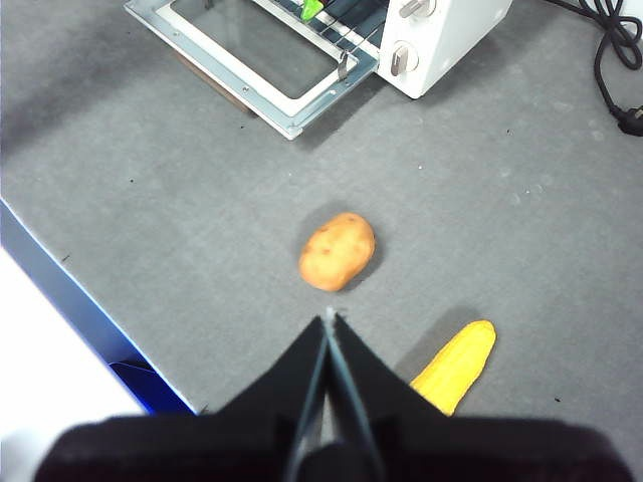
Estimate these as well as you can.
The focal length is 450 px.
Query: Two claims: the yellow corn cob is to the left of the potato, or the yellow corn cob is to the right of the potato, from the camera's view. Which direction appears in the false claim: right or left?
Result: left
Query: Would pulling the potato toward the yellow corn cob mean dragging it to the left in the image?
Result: no
